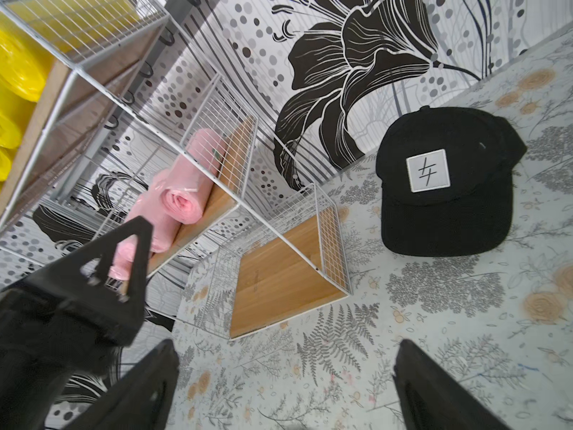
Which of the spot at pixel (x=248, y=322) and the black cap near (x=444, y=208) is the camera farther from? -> the spot at pixel (x=248, y=322)
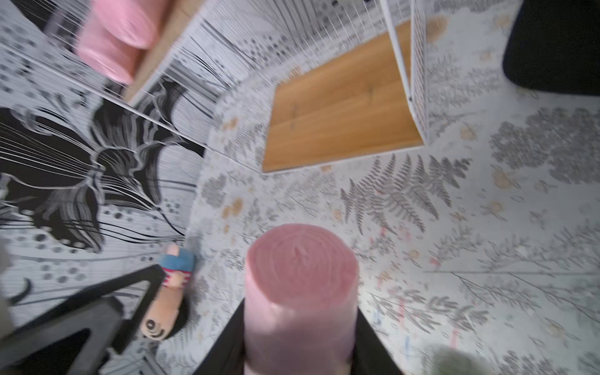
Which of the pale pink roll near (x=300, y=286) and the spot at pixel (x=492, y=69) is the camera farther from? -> the spot at pixel (x=492, y=69)
